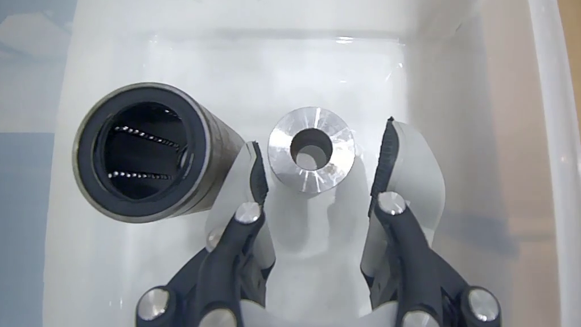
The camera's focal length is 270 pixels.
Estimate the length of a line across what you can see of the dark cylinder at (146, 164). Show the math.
True size ≈ 5.0 cm
Opposite edges: (118, 219), (183, 92)
Size in pixels = √((183 − 118)² + (219 − 92)²) = 143 px
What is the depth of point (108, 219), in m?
0.15
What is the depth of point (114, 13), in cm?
15.6
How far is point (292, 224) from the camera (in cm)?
16.4
